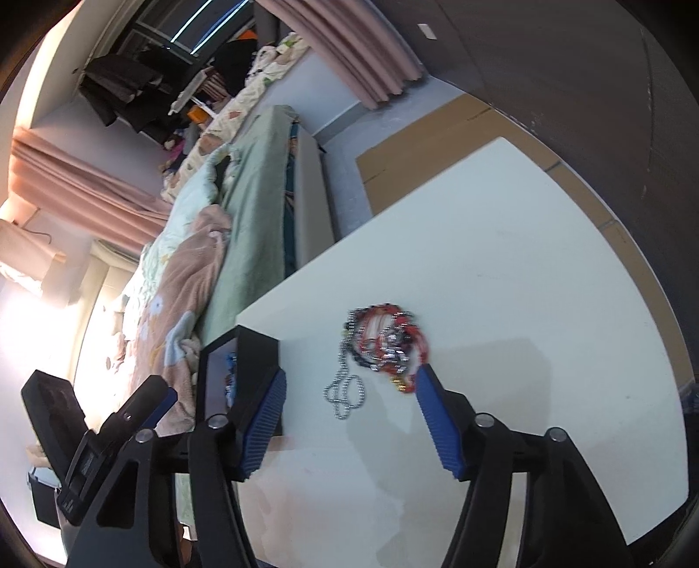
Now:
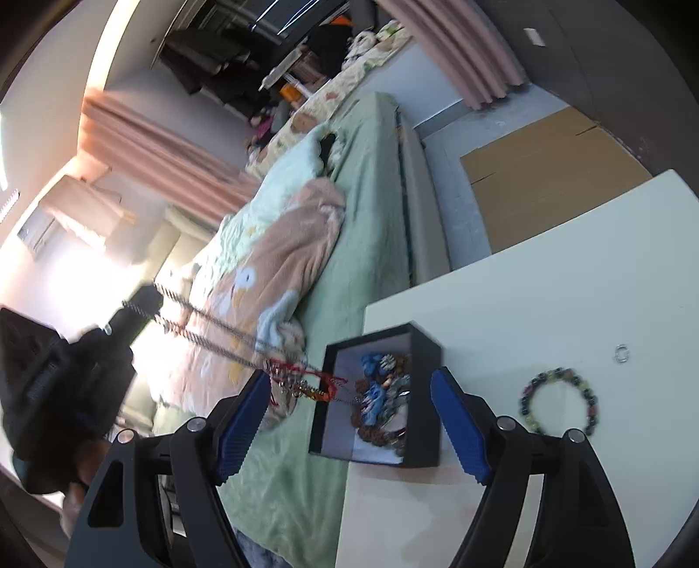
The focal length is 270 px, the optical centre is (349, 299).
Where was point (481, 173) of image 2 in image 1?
[374, 171]
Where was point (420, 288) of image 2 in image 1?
[269, 294]
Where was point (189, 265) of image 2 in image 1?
[119, 297]
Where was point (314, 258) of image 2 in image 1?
[205, 280]
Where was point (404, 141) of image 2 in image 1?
[297, 153]
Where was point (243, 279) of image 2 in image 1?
[155, 307]
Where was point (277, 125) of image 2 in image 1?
[188, 147]
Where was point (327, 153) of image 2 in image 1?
[221, 176]
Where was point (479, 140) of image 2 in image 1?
[374, 139]
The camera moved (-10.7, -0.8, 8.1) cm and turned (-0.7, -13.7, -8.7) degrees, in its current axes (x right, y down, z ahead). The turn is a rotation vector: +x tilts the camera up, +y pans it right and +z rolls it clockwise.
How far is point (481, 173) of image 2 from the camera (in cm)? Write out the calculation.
Match in image 1: (374, 171)
Lens distortion: too large to triangulate
Estimated depth ≈ 94.6 cm
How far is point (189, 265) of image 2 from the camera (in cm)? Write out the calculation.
Match in image 1: (119, 297)
Lens distortion: too large to triangulate
Estimated depth ≈ 141.9 cm
